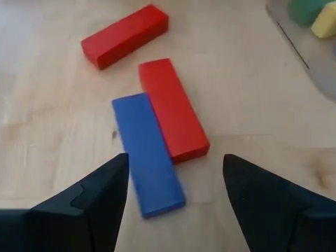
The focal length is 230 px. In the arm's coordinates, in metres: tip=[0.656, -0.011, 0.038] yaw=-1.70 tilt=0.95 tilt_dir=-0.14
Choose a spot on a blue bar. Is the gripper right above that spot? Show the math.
Blue bar: at (147, 155)
Spot straight below the gripper: (173, 181)
Gap right in the picture ≈ -0.014 m
Gap up in the picture ≈ 0.015 m
Picture right, in the arm's axes = (cos(yaw), sin(yaw)) = (cos(-1.70), sin(-1.70)) = (-0.129, -0.992)
Picture up, in the arm's axes = (-sin(yaw), cos(yaw)) = (0.992, -0.129)
Move = gap right · picture right + gap up · picture up = -0.014 · (-0.129, -0.992) + 0.015 · (0.992, -0.129) = (0.017, 0.012) m
New position = tip + move = (0.656, -0.011) + (0.017, 0.012) = (0.673, 0.001) m
Distance to move = √(0.017² + 0.012²) = 0.021 m
Lined up (within 0.02 m)? 0.021 ≥ 0.02, so no
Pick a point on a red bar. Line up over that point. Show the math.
Red bar: at (173, 108)
Spot straight below the gripper: (173, 181)
Gap right in the picture ≈ 0.002 m
Gap up in the picture ≈ 0.047 m
Picture right, in the arm's axes = (cos(yaw), sin(yaw)) = (cos(-1.70), sin(-1.70)) = (-0.129, -0.992)
Picture up, in the arm's axes = (-sin(yaw), cos(yaw)) = (0.992, -0.129)
Move = gap right · picture right + gap up · picture up = 0.002 · (-0.129, -0.992) + 0.047 · (0.992, -0.129) = (0.046, -0.008) m
New position = tip + move = (0.656, -0.011) + (0.046, -0.008) = (0.702, -0.019) m
Distance to move = √(0.046² + (-0.008)²) = 0.047 m
Lined up already (within 0.02 m)? 0.047 ≥ 0.02, so no
